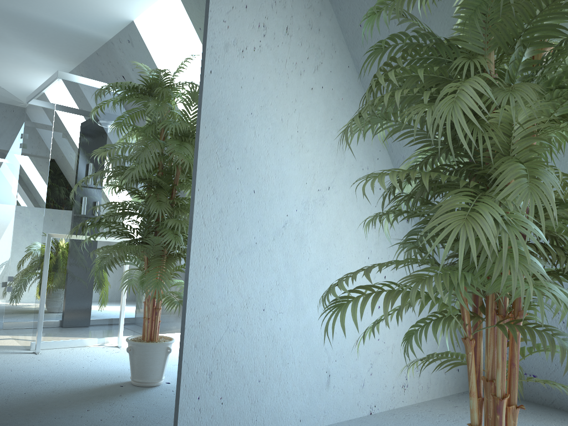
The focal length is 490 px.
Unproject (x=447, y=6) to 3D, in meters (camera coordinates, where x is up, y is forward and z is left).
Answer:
(0.88, 2.10, -0.70)

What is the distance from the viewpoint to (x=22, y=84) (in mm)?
1583

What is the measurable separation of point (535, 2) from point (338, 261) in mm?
1535

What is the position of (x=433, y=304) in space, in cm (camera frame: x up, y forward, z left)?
(-23, 122, -37)

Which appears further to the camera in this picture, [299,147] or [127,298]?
[299,147]

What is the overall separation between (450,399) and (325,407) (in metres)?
1.01

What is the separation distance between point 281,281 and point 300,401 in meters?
0.58

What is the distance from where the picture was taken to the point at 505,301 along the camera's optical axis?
1.30 m

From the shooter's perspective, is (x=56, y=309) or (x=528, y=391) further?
(x=528, y=391)

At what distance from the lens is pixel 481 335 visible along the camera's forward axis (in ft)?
4.56

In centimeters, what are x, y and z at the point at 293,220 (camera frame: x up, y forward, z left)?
(-3, 228, -4)

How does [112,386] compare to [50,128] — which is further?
[112,386]

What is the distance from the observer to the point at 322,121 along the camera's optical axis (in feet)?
7.95

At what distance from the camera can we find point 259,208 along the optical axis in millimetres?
2159

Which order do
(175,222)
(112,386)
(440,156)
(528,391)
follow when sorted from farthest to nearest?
1. (528,391)
2. (175,222)
3. (112,386)
4. (440,156)

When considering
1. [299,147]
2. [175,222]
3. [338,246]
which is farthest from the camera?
[338,246]

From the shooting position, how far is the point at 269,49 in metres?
2.22

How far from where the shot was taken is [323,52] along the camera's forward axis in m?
2.44

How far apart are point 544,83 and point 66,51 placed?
4.85ft

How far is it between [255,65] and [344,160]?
67cm

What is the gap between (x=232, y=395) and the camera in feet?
6.71

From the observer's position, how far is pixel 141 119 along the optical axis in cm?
184

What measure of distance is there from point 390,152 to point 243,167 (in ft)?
3.25
